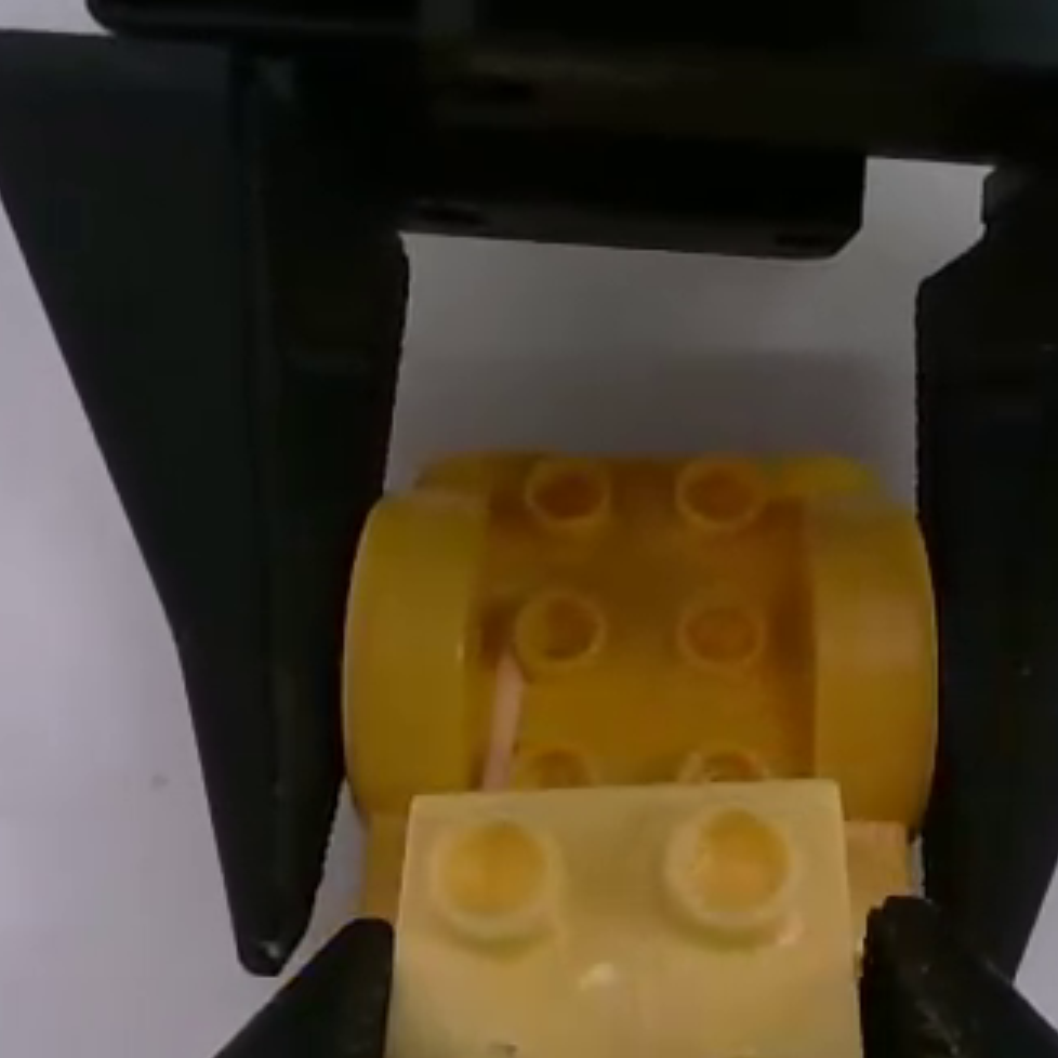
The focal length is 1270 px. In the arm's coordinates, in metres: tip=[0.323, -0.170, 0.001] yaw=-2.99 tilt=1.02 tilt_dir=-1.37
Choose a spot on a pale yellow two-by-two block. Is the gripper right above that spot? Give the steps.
Pale yellow two-by-two block: pixel (618, 1046)
Where the gripper would land: (634, 981)
Gap right in the image ≈ -0.001 m
Gap up in the image ≈ -0.005 m
Image right, in the arm's axes = (cos(yaw), sin(yaw)) = (cos(-2.99), sin(-2.99)) = (-0.989, -0.151)
Image up, in the arm's axes = (-sin(yaw), cos(yaw)) = (0.151, -0.989)
Move = gap right * image right + gap up * image up = -0.001 * (-0.989, -0.151) + (-0.005) * (0.151, -0.989) = (0.000, 0.005) m
Goal = tip + move = (0.323, -0.170) + (0.000, 0.005) = (0.323, -0.165) m
Length of the move = sqrt(0.000^2 + 0.005^2) = 0.005 m
Lined up (within 0.02 m)? 0.005 < 0.02, so yes
